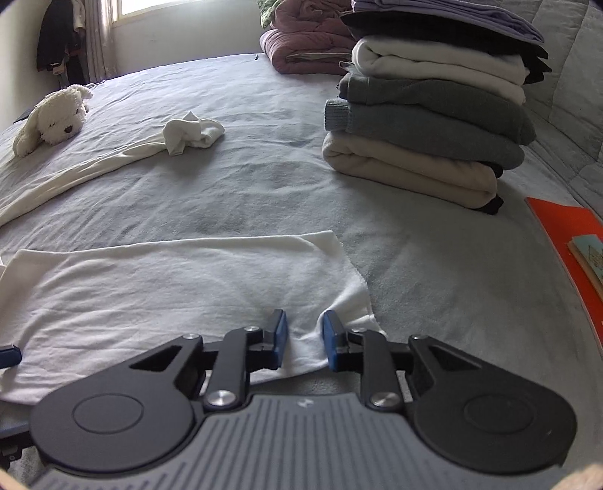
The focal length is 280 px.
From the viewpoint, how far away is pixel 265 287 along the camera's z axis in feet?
0.569

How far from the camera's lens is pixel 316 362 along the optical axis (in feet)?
0.451

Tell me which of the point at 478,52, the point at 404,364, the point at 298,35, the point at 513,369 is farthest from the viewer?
the point at 298,35

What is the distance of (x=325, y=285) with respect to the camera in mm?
177

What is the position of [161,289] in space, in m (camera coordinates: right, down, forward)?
(-0.093, 0.026, 0.166)

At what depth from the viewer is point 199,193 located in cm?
24.9

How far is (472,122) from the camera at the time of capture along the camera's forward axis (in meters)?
0.207

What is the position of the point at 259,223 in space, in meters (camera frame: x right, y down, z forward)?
(-0.034, -0.021, 0.220)

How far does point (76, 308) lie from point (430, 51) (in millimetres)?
352

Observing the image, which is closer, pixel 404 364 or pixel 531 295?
pixel 404 364

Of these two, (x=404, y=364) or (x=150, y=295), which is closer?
(x=404, y=364)

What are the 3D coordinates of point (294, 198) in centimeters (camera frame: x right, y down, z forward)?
(-0.8, -4.6, 24.7)

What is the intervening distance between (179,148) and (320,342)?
29.1 cm

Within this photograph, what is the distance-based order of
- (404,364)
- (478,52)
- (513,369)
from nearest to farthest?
(404,364), (513,369), (478,52)

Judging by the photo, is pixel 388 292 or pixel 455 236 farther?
pixel 455 236

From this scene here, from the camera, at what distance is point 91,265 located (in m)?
0.175

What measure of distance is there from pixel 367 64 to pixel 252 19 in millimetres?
2289

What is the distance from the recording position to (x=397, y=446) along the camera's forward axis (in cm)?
4.2

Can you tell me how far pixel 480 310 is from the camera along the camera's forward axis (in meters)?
0.163

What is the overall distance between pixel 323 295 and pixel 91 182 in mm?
312

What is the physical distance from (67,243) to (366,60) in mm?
321

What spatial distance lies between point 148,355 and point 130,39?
9.074ft

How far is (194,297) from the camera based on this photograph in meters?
0.164
